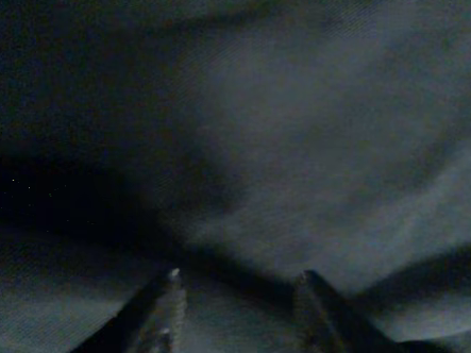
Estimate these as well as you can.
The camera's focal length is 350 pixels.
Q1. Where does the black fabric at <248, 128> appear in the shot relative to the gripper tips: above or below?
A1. Above

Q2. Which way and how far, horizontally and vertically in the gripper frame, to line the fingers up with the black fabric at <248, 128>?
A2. Right: 0.4 centimetres, then up: 3.2 centimetres

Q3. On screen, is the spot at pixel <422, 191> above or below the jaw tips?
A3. Above

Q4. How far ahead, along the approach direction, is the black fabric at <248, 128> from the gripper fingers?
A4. Roughly 4.0 centimetres

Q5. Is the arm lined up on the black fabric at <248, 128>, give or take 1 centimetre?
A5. Nope

